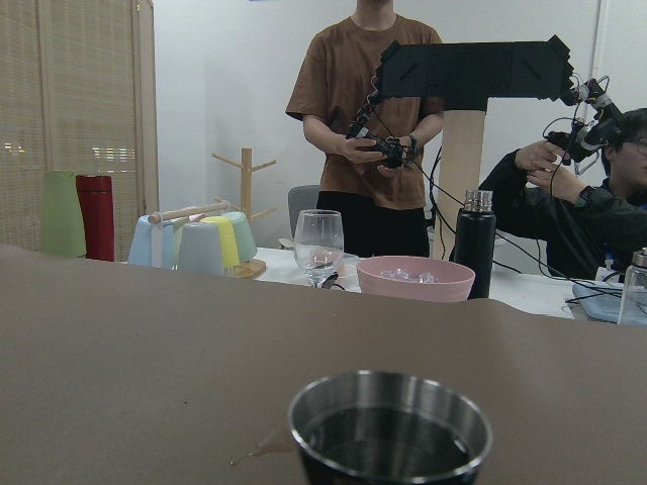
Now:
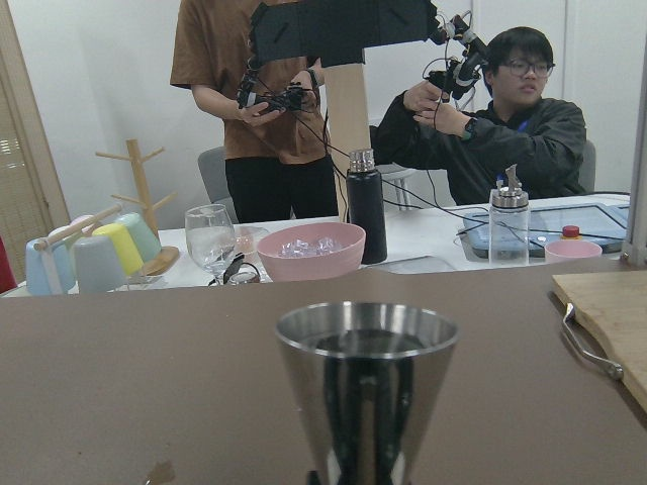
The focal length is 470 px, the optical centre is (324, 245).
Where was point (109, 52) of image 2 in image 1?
[229, 83]
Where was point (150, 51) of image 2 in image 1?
[265, 87]
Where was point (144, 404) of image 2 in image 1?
[252, 374]
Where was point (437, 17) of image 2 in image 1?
[571, 78]
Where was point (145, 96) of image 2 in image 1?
[251, 128]
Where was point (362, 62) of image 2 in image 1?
[484, 111]
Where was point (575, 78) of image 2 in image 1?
out of view
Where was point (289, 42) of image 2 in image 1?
[415, 82]
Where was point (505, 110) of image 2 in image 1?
[622, 190]
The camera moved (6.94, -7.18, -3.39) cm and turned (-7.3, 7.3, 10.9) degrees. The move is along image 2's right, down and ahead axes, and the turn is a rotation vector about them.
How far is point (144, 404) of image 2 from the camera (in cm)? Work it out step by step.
In image 1: (252, 374)
Lens distortion: small
With the camera's turn undone = (252, 374) rotated by (7.3, -7.3, -10.9) degrees = (213, 331)
Shift in y = 331 - 404 = -73 px
Pixels from centre = 331 - 245 = 86 px
Depth = (focal length * move down - pixels from centre * move ahead) / shift = (470 * (-7.18) - 86 * (-3.39)) / (-73) = (-3374.6 - (-291.54)) / (-73) = -3083.06 / (-73) = 42.2 cm
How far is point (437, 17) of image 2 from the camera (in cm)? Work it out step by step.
In image 1: (571, 78)
Lens distortion: small
With the camera's turn undone = (571, 78) rotated by (7.3, -7.3, -10.9) degrees = (470, -21)
Shift in y = -21 - 17 = -38 px
Pixels from centre = -21 - 245 = -266 px
Depth = (focal length * move down - pixels from centre * move ahead) / shift = (470 * (-7.18) - (-266) * (-3.39)) / (-38) = (-3374.6 - 901.74) / (-38) = -4276.34 / (-38) = 112.5 cm
